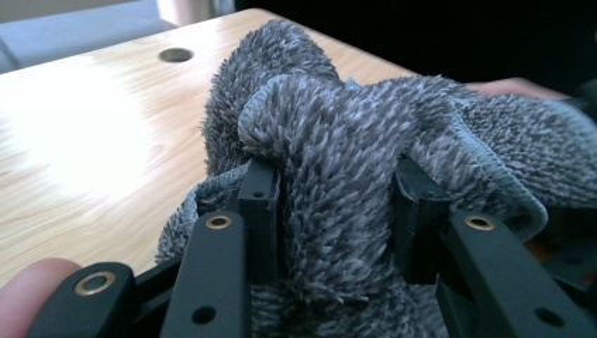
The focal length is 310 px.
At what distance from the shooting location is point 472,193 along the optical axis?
0.098 meters

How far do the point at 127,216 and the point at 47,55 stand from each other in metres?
1.527

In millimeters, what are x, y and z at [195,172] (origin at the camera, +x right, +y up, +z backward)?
(-100, -3, -295)

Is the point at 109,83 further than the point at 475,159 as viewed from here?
Yes

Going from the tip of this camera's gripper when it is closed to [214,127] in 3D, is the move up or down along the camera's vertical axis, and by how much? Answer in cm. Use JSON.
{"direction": "up", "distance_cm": 2.0}

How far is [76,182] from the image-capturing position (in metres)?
0.273

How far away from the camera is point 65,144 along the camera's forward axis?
0.305 meters

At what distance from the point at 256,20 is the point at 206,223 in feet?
1.960

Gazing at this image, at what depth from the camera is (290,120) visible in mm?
92

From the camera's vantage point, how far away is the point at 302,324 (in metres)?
0.094

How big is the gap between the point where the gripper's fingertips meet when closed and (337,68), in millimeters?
401

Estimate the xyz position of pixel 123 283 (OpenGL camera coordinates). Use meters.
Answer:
(-0.034, -0.022, -0.059)

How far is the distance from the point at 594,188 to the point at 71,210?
325mm

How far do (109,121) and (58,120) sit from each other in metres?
0.051

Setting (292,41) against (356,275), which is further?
(292,41)

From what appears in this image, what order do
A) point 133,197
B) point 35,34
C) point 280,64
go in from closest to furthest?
point 280,64
point 133,197
point 35,34

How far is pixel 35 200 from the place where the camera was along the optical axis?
256mm

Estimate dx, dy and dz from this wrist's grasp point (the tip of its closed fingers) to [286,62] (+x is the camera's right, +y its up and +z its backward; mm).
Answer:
(-15, 46, -15)

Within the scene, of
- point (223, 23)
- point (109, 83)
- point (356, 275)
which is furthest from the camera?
point (223, 23)

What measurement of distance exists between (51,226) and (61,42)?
1.536m

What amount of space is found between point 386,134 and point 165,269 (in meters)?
0.070

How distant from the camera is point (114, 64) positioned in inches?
16.58

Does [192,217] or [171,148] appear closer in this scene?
[192,217]

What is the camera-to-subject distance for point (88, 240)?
23.5 cm

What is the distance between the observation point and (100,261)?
0.738ft

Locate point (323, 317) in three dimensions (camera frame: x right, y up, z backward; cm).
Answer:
(0.8, -4.5, -9.2)

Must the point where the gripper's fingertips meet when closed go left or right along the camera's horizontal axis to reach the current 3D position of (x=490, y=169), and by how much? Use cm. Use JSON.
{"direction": "right", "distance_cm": 5.2}
